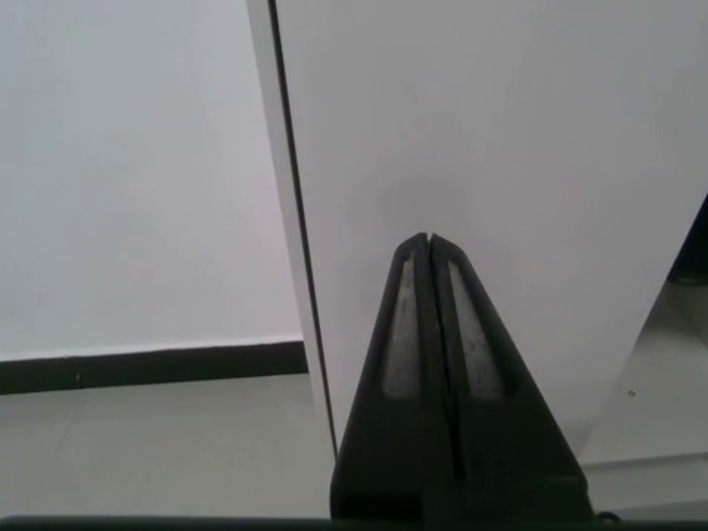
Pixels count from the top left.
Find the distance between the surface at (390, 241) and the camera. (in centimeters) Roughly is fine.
About 27 cm
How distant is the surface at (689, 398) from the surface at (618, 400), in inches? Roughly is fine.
About 3 in
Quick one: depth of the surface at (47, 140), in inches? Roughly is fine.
About 21 in
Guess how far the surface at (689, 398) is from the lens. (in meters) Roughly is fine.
About 0.55 m
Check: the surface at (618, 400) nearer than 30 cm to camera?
No
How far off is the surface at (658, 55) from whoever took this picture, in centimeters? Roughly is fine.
About 22 cm
